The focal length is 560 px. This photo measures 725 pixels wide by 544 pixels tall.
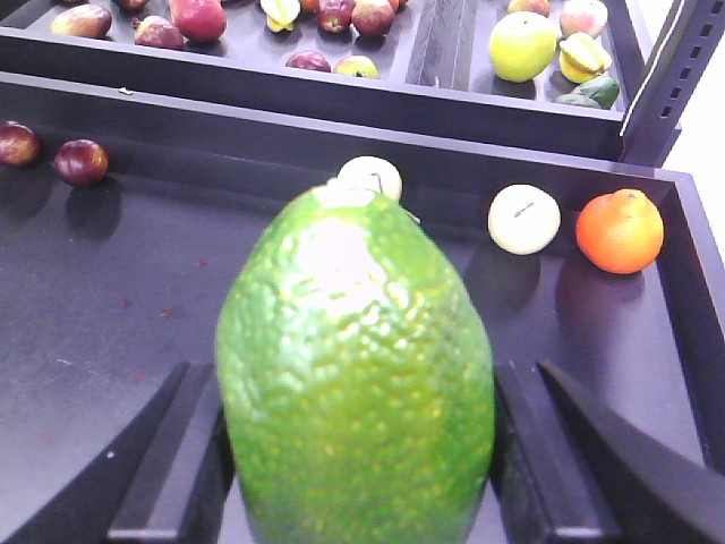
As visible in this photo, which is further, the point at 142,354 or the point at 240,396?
the point at 142,354

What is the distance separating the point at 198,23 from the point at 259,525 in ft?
3.290

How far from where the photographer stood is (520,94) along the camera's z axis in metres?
0.949

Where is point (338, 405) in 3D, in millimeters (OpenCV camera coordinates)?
(-4, 26, 95)

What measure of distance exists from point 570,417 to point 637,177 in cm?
69.1

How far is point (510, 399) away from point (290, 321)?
0.146 ft

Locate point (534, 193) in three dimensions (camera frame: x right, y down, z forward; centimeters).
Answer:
(20.6, -7.2, 66.9)

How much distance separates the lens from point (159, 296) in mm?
633

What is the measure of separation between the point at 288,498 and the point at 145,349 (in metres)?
0.532

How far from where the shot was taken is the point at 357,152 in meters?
0.764

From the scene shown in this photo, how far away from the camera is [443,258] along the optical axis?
12.0cm

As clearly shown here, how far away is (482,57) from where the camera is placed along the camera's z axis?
1.036 m

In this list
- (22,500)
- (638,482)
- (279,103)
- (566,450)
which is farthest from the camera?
(279,103)

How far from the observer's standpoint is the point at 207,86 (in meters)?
0.870

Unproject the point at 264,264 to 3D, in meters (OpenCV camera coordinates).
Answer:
(-0.019, 0.002, 0.110)

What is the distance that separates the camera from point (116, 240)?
69.1 cm

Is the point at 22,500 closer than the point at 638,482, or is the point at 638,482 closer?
the point at 638,482

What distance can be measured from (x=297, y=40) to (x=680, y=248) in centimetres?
74.4

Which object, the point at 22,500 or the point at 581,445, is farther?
the point at 22,500

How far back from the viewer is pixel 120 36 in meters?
1.025

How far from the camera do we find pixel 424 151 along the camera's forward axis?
0.739m

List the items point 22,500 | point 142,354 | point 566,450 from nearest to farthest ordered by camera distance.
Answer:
point 566,450 < point 22,500 < point 142,354

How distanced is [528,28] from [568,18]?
0.186 m
